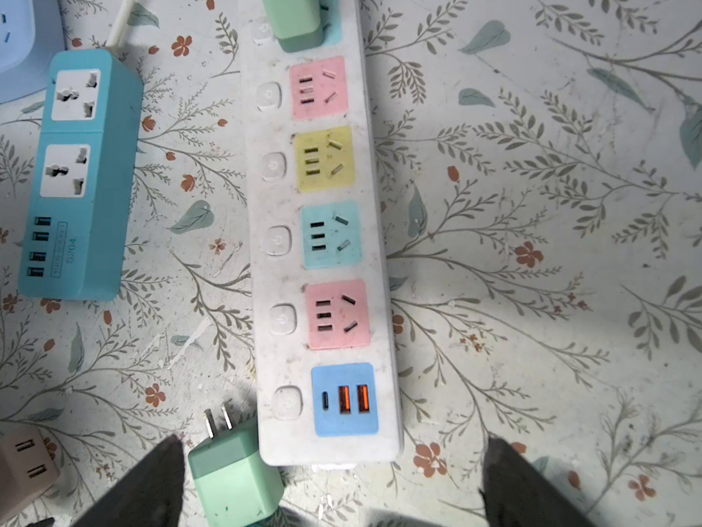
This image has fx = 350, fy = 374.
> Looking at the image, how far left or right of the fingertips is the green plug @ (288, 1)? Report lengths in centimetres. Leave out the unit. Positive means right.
-2.1
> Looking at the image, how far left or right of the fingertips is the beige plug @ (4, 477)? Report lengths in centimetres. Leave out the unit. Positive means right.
-20.4
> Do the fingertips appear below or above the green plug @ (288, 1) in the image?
Below.
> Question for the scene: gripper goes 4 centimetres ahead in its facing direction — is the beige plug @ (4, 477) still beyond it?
Yep.
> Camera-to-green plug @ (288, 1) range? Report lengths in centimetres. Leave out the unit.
17.8
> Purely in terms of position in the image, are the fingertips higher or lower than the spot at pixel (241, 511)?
Higher.
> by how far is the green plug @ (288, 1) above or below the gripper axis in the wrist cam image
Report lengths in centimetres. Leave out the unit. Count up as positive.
+11.6
